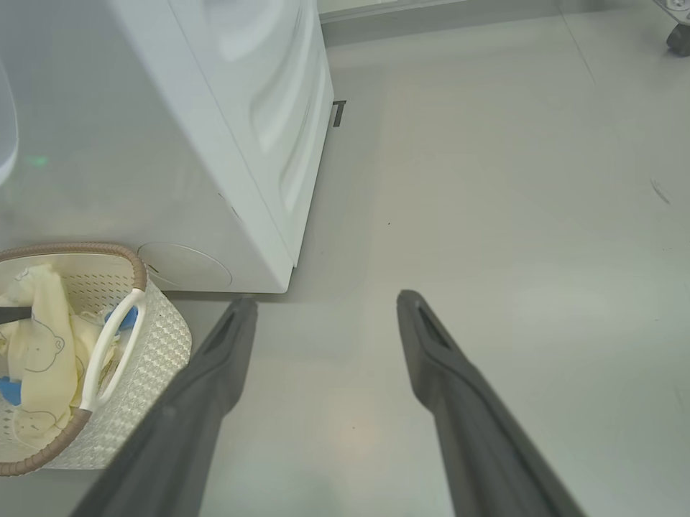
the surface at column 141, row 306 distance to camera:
30.8 cm.
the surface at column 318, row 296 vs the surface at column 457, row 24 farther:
The surface at column 457, row 24.
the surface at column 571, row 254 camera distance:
40.8 cm.
